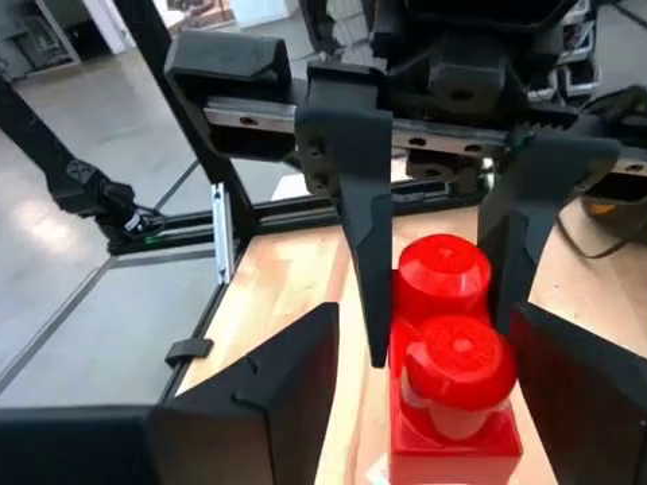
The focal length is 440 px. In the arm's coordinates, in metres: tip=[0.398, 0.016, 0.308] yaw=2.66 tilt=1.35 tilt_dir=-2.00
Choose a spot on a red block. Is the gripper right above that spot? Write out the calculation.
Red block: pixel (453, 375)
Spot straight below the gripper: (423, 320)
Gap right in the picture: about 0.006 m
Gap up in the picture: about -0.017 m
Picture right, in the arm's axes = (cos(yaw), sin(yaw)) = (cos(2.66), sin(2.66)) = (-0.886, 0.463)
Picture up, in the arm's axes = (-sin(yaw), cos(yaw)) = (-0.463, -0.886)
Move = gap right * picture right + gap up * picture up = 0.006 * (-0.886, 0.463) + (-0.017) * (-0.463, -0.886) = (0.003, 0.018) m
New position = tip + move = (0.398, 0.016) + (0.003, 0.018) = (0.401, 0.034) m
Distance to move = sqrt(0.003^2 + 0.018^2) = 0.018 m
Lined up (within 0.02 m)? 0.018 < 0.02, so yes
